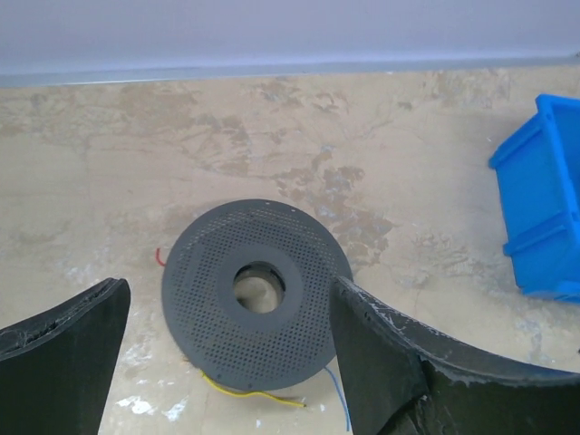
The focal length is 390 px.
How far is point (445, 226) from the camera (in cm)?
52.2
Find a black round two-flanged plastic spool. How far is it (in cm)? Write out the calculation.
Pixel: (259, 351)
Endpoints: (234, 387), (272, 201)
Size in pixels = sqrt((272 - 234)**2 + (387 - 201)**2) = 190 px
Real size ~ 19.6 cm
Distance = focal length * real size / size in pixels = 390 * 19.6 / 190 = 40.2 cm
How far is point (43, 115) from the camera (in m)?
0.541
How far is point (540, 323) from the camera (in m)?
0.477
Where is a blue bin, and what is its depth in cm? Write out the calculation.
Pixel: (557, 163)
Endpoints: (557, 97), (557, 299)
Size in pixels = 299 - 97 = 202 px
Real size ~ 24.8 cm
Distance = focal length * real size / size in pixels = 390 * 24.8 / 202 = 47.9 cm
